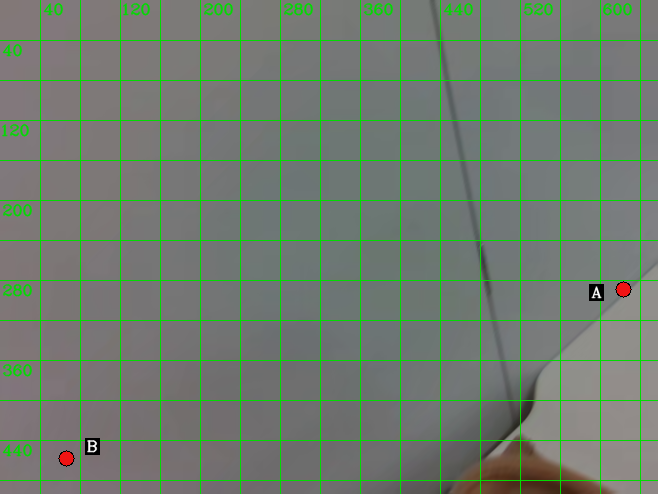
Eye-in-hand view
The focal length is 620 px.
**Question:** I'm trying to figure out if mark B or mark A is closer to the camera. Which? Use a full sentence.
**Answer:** Between mark B and mark A, the one more in the foreground is mark B.

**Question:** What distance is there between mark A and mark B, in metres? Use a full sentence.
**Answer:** Mark B lies at a distance from mark A of about 0.509 meters.

